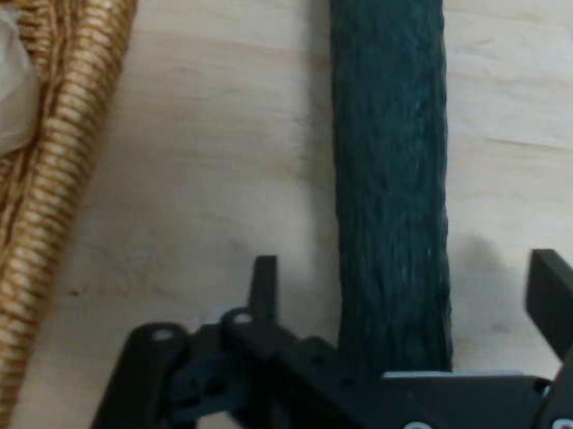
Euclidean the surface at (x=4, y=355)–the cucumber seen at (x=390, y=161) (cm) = 12
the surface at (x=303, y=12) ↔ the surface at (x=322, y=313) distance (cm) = 11
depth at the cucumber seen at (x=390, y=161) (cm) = 20
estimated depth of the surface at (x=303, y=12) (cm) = 24
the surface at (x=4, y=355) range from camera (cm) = 14
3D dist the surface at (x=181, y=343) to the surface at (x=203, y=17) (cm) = 15
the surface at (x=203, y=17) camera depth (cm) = 24
